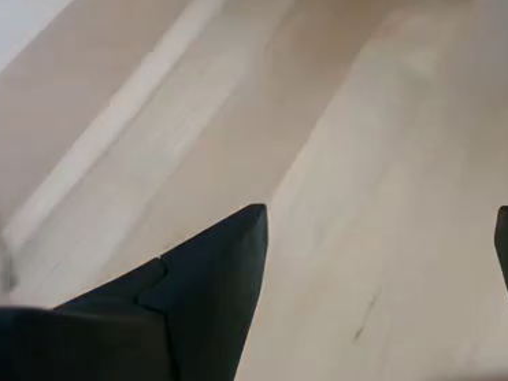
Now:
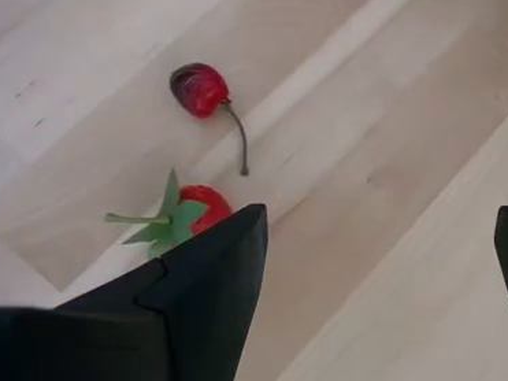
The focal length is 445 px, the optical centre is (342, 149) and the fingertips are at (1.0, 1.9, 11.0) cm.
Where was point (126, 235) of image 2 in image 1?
out of view
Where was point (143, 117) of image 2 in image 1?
out of view
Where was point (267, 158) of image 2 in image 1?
[36, 263]
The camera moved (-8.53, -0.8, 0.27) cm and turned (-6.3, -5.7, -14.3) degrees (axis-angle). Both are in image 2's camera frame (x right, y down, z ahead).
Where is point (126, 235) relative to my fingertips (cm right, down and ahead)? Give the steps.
In image 1: out of view, so can't triangulate
Estimated depth ~ 19.0 cm
Right of the camera = (x - centre x) * depth / focal length = (126 - 342) * 19.0 / 445 = -9.2 cm
Down from the camera = (y - centre y) * depth / focal length = (235 - 149) * 19.0 / 445 = 3.7 cm
Offset = (right, down, depth) - fingertips = (-9.2, 3.7, 19.0) - (1.0, 1.9, 11.0) = (-10.2, 1.8, 8.0) cm
Would closing now pinch that exact spot? no
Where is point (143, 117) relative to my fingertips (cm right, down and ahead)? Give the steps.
In image 1: out of view, so can't triangulate
Estimated depth ~ 19.5 cm
Right of the camera = (x - centre x) * depth / focal length = (143 - 342) * 19.5 / 445 = -8.7 cm
Down from the camera = (y - centre y) * depth / focal length = (117 - 149) * 19.5 / 445 = -1.4 cm
Offset = (right, down, depth) - fingertips = (-8.7, -1.4, 19.5) - (1.0, 1.9, 11.0) = (-9.7, -3.3, 8.5) cm
Would closing now pinch that exact spot? no
